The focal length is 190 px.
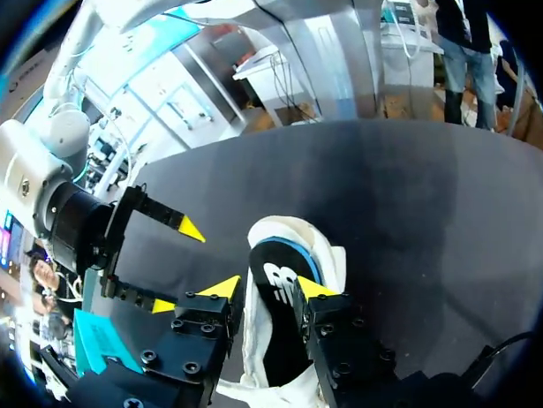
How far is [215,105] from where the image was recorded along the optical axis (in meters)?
1.74

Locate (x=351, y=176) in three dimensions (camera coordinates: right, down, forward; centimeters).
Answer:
(12.3, -4.3, 26.5)

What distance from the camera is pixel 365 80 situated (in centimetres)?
47.4

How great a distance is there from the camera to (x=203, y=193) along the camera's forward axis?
398mm

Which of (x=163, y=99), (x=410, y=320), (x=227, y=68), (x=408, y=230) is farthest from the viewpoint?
(x=163, y=99)

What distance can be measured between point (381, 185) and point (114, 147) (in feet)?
11.13

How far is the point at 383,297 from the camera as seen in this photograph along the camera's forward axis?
16.9 centimetres

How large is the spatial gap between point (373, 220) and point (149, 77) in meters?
3.80

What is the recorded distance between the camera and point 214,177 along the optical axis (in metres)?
0.41

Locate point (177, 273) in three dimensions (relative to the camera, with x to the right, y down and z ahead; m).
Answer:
(-0.184, 0.136, 0.318)

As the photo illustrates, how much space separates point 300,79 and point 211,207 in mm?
583

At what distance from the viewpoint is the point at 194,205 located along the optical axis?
393 mm

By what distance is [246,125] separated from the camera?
1844mm

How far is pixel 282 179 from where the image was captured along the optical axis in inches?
12.56

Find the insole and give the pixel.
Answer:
[280,298]

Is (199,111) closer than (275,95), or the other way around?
(275,95)

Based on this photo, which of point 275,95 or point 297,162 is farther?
point 275,95

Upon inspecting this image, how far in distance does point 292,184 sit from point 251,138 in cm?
19.3
